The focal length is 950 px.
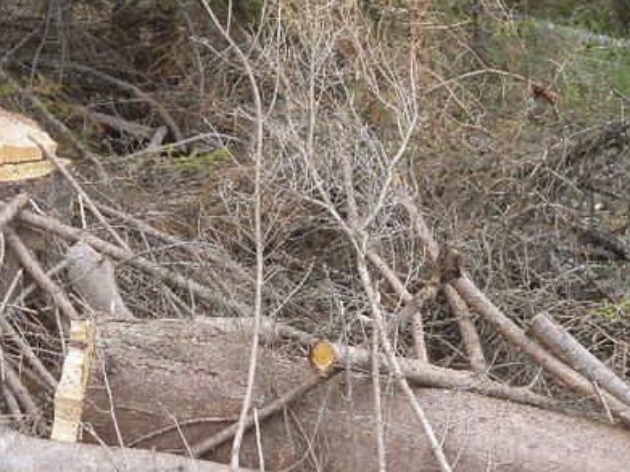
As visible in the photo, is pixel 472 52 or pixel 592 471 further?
pixel 472 52

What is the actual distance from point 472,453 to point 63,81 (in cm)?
499

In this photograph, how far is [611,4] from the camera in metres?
11.1

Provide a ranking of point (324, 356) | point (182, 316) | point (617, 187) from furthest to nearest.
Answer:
1. point (617, 187)
2. point (182, 316)
3. point (324, 356)

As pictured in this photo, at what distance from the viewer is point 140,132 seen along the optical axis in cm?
670

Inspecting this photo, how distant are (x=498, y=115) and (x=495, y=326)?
195cm

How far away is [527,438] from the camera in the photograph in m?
3.46

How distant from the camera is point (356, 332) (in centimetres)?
436

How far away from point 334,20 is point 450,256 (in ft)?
6.59

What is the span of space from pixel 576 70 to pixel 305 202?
1.84 m

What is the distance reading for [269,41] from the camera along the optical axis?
4.54m

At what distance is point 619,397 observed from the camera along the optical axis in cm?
365

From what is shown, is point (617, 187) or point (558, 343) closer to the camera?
point (558, 343)

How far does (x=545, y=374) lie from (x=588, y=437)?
639mm

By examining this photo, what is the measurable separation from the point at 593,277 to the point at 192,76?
10.6 feet

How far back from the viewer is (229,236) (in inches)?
188

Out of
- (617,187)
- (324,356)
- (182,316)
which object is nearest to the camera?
(324,356)

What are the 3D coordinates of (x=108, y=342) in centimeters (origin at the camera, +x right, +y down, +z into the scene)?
(-77, 40, 348)

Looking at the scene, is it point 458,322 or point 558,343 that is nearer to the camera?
point 558,343

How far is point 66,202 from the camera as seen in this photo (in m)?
4.53

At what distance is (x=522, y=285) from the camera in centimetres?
483

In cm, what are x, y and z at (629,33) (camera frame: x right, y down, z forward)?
(345, -223, 1098)

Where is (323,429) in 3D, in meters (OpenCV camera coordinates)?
(0.03, 0.71, 3.45)
